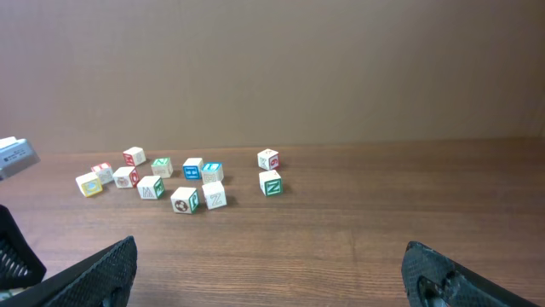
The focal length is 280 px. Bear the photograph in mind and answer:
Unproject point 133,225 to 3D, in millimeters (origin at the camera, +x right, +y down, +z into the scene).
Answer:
(-204, 109, 410)

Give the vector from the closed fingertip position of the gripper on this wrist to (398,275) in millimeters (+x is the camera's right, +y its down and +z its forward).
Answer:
(139, 99, 203)

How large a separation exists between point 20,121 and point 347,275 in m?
0.818

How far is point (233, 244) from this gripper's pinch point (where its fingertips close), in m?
0.284

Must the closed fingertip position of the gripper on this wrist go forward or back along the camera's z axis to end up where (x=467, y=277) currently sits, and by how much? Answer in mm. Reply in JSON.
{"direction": "back", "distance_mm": 27}

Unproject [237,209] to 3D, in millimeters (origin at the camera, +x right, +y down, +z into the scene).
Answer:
(-51, 88, 428)

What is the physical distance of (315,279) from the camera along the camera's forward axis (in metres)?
0.303

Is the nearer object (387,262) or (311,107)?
(387,262)

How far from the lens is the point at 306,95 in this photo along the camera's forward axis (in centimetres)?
58.7

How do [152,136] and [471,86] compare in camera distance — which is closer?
[471,86]

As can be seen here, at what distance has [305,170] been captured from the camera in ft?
1.722

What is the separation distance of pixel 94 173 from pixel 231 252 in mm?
331

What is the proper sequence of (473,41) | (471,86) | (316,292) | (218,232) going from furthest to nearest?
(471,86) > (473,41) > (218,232) > (316,292)

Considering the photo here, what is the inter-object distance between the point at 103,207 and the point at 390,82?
584mm

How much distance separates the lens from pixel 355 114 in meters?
0.597

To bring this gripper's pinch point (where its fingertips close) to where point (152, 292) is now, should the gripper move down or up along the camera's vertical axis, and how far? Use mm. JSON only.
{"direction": "down", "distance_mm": 120}

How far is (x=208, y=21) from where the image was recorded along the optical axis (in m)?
0.538

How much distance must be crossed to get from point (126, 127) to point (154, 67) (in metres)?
0.169

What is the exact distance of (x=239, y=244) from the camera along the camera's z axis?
36.0cm

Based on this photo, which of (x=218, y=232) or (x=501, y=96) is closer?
(x=218, y=232)

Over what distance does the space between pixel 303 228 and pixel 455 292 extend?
0.317 m

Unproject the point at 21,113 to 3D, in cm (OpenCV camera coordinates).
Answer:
(-60.1, -9.4, 66.3)

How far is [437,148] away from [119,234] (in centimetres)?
59.7

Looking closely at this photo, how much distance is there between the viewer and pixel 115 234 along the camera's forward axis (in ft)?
1.296

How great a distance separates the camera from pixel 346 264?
31.8cm

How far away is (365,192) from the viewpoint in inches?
17.44

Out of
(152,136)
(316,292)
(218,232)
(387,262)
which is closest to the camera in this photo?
(316,292)
